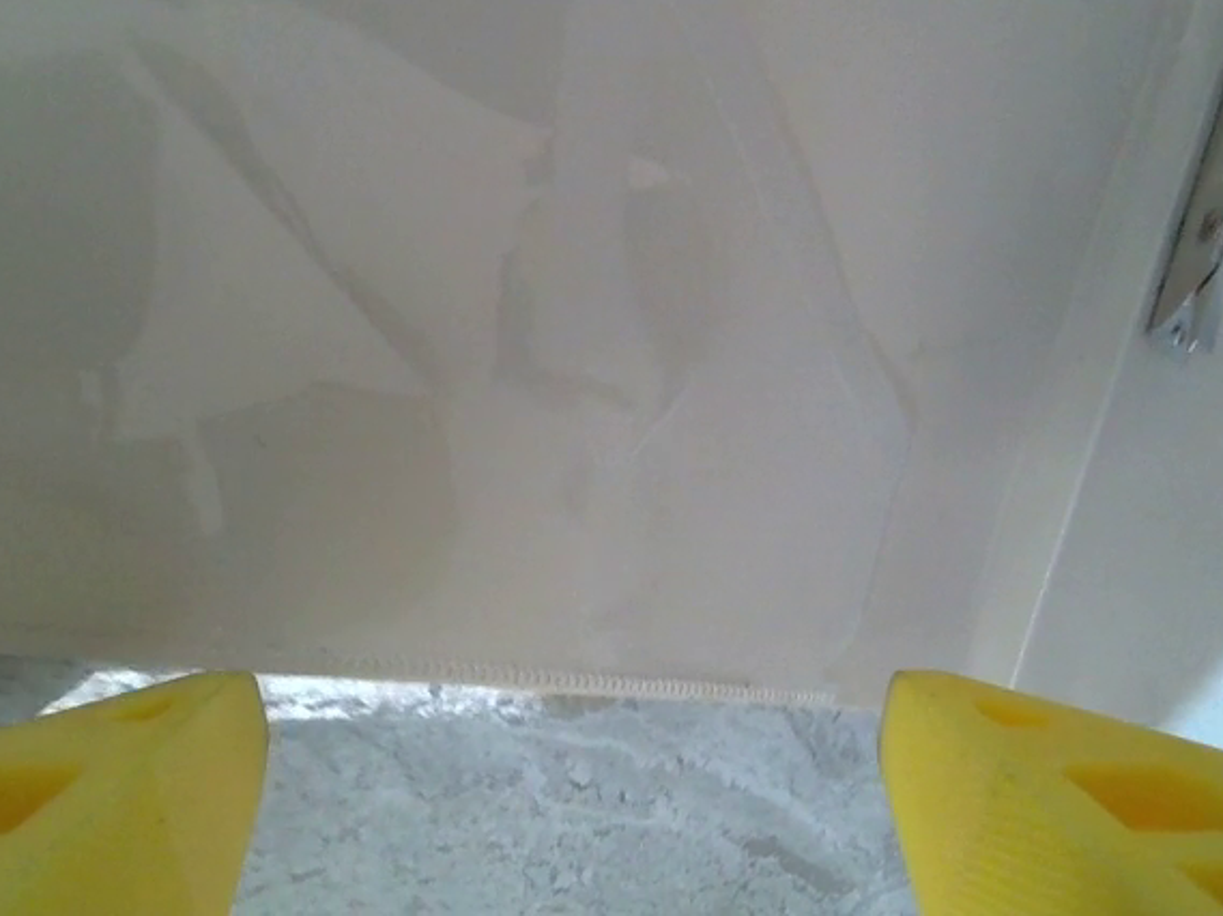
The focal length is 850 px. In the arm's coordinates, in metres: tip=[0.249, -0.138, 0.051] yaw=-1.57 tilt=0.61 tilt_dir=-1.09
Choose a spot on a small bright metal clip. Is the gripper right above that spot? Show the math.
Small bright metal clip: at (1196, 231)
Where the gripper would land: (426, 589)
Offset right in the image: about 0.215 m
Offset up in the image: about 0.055 m
Image right, in the arm's axes = (cos(yaw), sin(yaw)) = (cos(-1.57), sin(-1.57)) = (0.001, -1.000)
Image up, in the arm's axes = (-sin(yaw), cos(yaw)) = (1.000, 0.001)
Move = offset right * image right + offset up * image up = 0.215 * (0.001, -1.000) + 0.055 * (1.000, 0.001) = (0.055, -0.215) m
New position = tip + move = (0.249, -0.138) + (0.055, -0.215) = (0.304, -0.353) m
Length of the move = sqrt(0.055^2 + (-0.215)^2) = 0.222 m
Lined up (within 0.02 m)? 0.222 >= 0.02, so no
